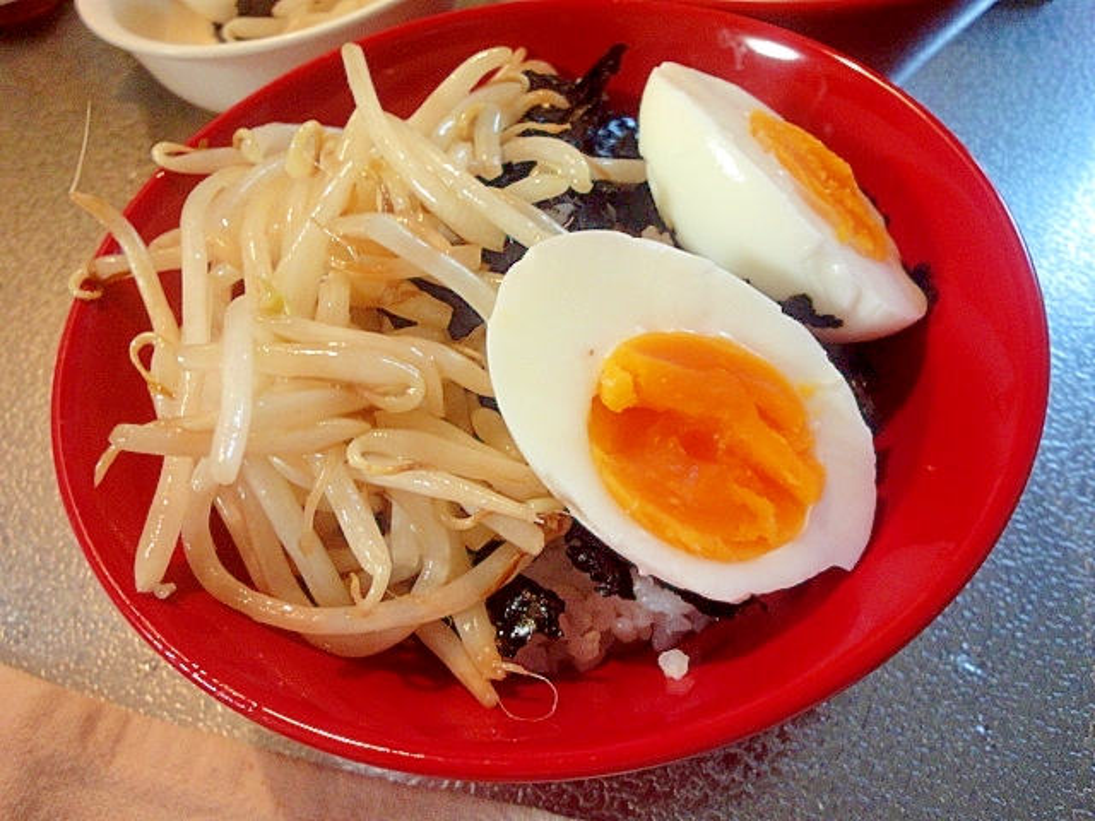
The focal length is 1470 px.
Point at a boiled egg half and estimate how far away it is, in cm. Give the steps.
Position in the image: (680, 416)
Opposite edges: (509, 272), (854, 563)
Span in pixels = √((854 − 509)² + (563 − 272)²) = 451 px
Actual span ≈ 5.5 cm
Depth = focal length × actual span / span in pixels = 1470 × 5.5 / 451 = 17.9 cm
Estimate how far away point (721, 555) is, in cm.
17.5
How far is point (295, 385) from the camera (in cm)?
18.8
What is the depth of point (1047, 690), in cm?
20.4
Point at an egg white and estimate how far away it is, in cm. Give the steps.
Position in the image: (632, 303)
Opposite edges: (509, 272), (861, 549)
Span in pixels = √((861 − 509)² + (549 − 272)²) = 448 px
Actual span ≈ 5.5 cm
Depth = focal length × actual span / span in pixels = 1470 × 5.5 / 448 = 18.0 cm
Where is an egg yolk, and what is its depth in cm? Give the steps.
Position in the image: (704, 445)
Opposite edges: (609, 356), (798, 532)
Span in pixels = √((798 − 609)² + (532 − 356)²) = 258 px
Actual span ≈ 3.1 cm
Depth = focal length × actual span / span in pixels = 1470 × 3.1 / 258 = 17.7 cm
